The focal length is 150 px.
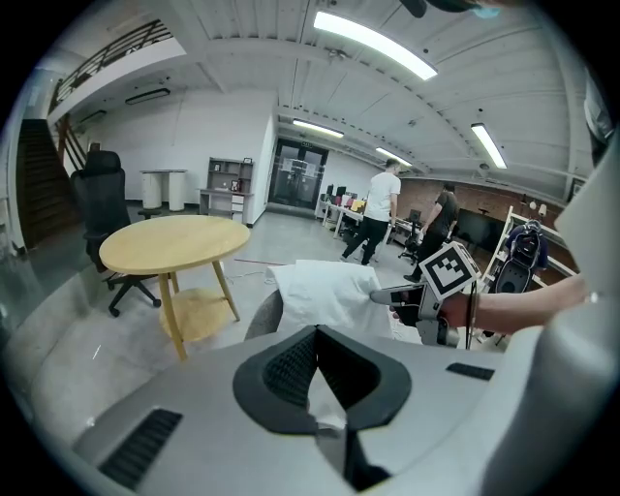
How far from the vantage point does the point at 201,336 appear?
0.518 m

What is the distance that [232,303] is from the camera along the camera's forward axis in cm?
77.9

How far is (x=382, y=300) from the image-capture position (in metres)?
0.256

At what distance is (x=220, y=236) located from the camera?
1.589ft

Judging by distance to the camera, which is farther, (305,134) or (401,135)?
(305,134)

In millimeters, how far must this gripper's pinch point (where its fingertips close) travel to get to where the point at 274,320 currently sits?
125

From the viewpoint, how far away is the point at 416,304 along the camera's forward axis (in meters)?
0.205

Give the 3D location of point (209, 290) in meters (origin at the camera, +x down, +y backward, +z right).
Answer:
(0.238, -0.785, -0.638)

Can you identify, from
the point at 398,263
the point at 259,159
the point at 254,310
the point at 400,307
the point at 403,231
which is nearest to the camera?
the point at 400,307

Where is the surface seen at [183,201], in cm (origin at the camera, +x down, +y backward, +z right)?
(-95.5, -214.3, -242.3)

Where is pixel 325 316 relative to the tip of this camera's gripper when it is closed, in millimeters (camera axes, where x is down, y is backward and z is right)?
(50, -112, 13)

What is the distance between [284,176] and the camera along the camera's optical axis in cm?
474.3

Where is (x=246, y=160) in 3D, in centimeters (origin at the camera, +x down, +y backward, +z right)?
(-169.7, -232.1, -122.5)

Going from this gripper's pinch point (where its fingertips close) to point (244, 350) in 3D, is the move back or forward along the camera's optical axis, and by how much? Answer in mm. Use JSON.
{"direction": "back", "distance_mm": 42}

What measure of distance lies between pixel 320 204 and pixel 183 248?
516.0 cm

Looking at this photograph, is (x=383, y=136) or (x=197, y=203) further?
(x=383, y=136)

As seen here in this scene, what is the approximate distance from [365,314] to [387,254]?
352.3 cm

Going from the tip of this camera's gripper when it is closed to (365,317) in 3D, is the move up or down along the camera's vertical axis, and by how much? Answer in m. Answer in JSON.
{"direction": "down", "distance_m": 0.080}

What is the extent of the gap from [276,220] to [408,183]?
4678 mm

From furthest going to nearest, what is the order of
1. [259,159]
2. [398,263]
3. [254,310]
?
1. [398,263]
2. [259,159]
3. [254,310]

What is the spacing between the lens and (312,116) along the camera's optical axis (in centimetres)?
273.5

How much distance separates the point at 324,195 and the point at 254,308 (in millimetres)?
4511

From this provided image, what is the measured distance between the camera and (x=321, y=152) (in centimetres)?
457.3

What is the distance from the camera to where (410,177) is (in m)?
4.233

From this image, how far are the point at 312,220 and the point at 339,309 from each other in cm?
491.2

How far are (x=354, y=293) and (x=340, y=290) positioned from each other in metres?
0.032
